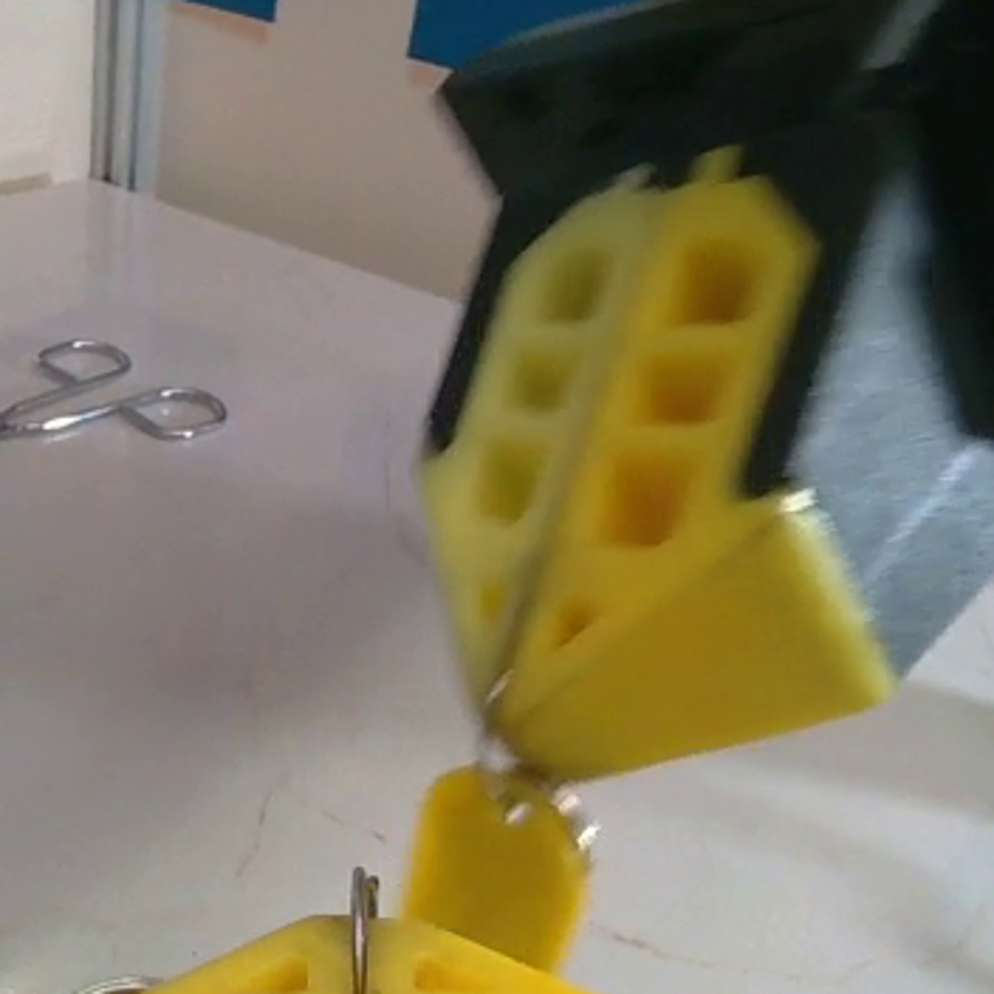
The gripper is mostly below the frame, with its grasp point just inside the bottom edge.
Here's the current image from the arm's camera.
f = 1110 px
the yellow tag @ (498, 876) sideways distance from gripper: 0.014m right
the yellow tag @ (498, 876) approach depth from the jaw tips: 0.023m
